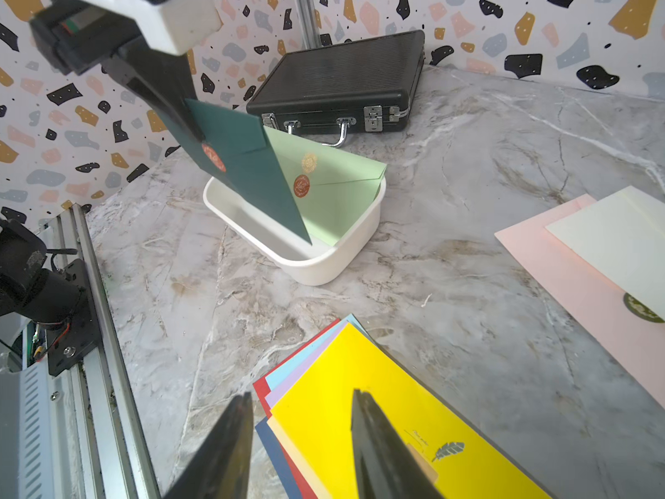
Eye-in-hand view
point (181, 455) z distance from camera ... 259 mm
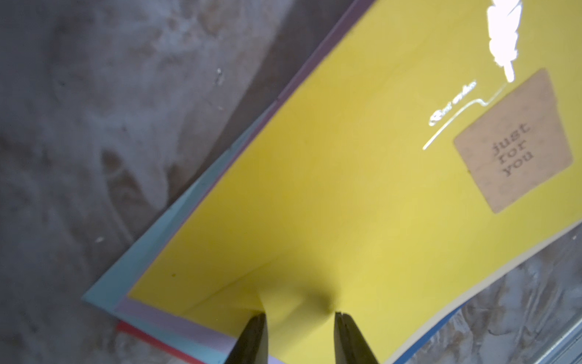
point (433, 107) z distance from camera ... 75 mm
